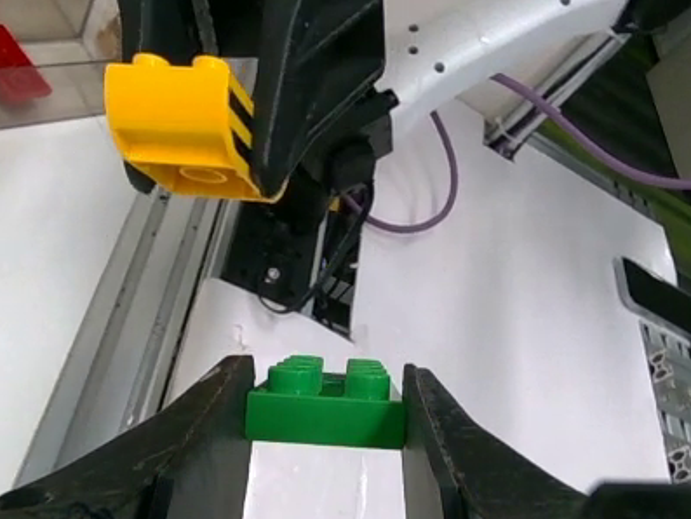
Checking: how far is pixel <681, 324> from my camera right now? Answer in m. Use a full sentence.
From where the picture was taken, pixel <681, 324> is about 0.839 m away.
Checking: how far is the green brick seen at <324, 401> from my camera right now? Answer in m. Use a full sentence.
From where the picture was taken, the green brick seen at <324, 401> is about 0.134 m away.
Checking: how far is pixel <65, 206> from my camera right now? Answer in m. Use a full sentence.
From where the picture was taken, pixel <65, 206> is about 0.483 m away.
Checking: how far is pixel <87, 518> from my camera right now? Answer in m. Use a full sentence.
From where the picture was taken, pixel <87, 518> is about 0.063 m away.
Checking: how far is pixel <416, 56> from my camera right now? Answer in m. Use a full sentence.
From where the picture was taken, pixel <416, 56> is about 0.475 m away.
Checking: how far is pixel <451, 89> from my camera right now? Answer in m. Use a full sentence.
From where the picture was taken, pixel <451, 89> is about 0.492 m away.
